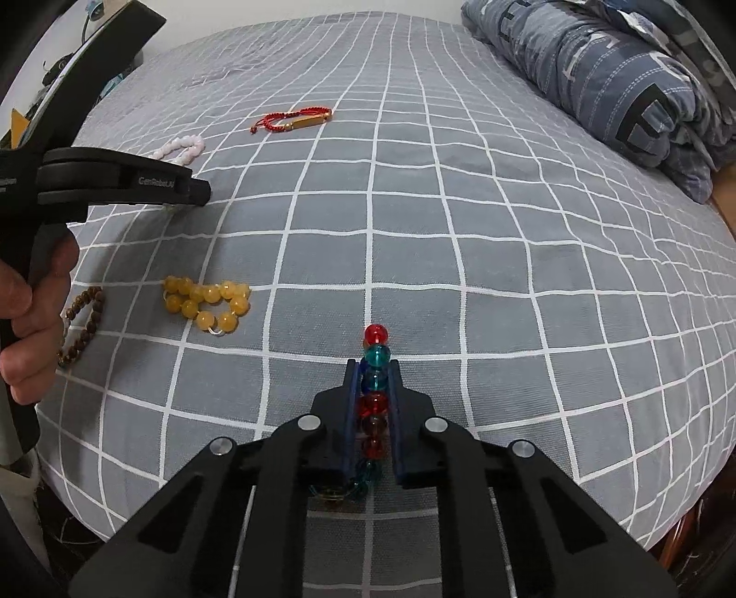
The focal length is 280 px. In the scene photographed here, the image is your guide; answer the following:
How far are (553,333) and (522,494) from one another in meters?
0.109

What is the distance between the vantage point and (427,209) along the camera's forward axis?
0.566ft

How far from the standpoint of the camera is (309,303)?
137mm

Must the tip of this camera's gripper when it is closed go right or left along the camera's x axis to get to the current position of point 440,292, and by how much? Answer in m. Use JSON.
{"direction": "right", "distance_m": 0.032}

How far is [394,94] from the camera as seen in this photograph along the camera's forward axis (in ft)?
0.939

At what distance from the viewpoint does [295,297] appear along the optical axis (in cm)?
13.8

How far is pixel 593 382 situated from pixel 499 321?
6.8 cm

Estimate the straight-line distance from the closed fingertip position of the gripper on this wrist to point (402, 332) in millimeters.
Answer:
24

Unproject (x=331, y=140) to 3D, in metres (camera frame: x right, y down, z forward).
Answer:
(-0.038, -0.134, 0.210)

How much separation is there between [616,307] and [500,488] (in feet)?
0.512

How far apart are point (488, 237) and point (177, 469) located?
21.2cm

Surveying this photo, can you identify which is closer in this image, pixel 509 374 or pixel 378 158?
pixel 509 374

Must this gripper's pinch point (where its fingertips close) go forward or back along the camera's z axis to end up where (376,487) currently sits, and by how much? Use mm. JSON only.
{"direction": "back", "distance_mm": 33}

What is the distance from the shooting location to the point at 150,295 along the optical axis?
0.132m

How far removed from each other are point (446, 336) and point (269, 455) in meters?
0.096

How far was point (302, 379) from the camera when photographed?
0.119 meters

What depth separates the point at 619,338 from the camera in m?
0.129

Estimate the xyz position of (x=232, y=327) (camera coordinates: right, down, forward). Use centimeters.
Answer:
(-7.2, 1.4, 12.7)

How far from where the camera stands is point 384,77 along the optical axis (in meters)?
0.344

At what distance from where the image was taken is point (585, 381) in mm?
118

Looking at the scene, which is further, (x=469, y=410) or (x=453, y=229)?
(x=453, y=229)

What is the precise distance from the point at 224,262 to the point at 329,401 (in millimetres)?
108

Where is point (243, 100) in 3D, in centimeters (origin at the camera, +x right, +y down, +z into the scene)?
(-18.2, -27.1, 28.5)

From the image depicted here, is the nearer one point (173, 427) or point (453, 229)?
point (173, 427)

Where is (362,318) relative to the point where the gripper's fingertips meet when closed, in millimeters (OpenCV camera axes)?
(-8, -28, 5)

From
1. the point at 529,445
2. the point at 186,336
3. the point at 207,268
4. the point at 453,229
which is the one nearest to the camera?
the point at 529,445

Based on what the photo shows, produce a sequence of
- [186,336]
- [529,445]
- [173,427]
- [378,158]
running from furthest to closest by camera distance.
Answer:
1. [378,158]
2. [186,336]
3. [173,427]
4. [529,445]
